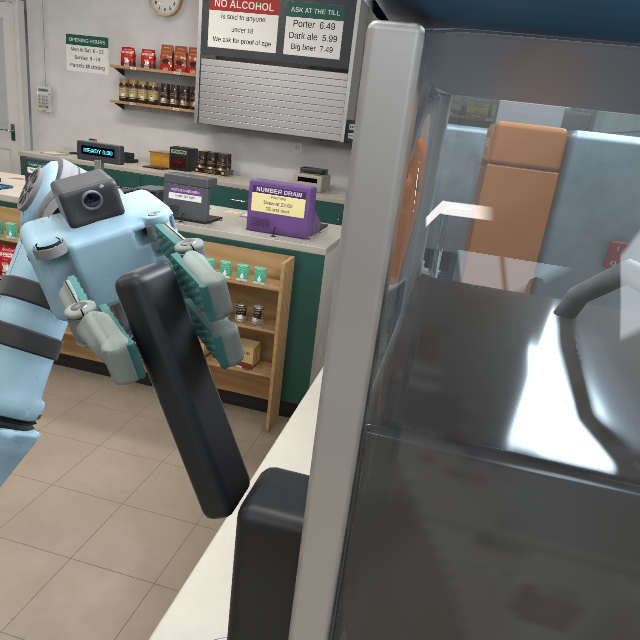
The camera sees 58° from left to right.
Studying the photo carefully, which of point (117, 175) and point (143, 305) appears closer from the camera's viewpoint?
point (143, 305)

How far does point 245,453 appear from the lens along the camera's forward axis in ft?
8.357

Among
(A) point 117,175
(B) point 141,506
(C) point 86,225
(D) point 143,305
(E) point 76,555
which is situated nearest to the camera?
(D) point 143,305

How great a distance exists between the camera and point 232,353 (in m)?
0.265

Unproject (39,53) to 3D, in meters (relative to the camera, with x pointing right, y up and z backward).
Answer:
(-2.526, 2.400, -5.135)

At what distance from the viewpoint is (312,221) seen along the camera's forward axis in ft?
8.977

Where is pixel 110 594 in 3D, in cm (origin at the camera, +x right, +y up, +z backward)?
(-64.0, -83.8, -174.2)

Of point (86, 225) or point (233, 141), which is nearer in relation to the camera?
point (86, 225)

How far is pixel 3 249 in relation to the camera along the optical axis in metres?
2.838

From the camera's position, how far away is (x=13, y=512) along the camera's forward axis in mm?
2026

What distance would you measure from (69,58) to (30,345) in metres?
5.619

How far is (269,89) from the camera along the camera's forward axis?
14.608 ft

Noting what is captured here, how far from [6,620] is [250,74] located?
3.980 m

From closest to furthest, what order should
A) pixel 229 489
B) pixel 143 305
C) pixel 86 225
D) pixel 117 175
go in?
pixel 143 305, pixel 229 489, pixel 86 225, pixel 117 175

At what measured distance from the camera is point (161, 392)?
257 millimetres

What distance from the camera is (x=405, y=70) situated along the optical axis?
11.5cm

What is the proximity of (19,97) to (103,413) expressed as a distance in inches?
152.30

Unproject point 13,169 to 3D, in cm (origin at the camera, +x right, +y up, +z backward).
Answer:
(-291.9, 143.3, -543.0)

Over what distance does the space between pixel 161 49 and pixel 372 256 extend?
5.272 meters

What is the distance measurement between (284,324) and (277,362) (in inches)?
7.07

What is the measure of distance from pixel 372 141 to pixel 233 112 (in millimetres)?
4792

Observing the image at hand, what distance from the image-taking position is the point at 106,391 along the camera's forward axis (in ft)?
9.624

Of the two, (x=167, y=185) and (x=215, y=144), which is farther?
(x=215, y=144)
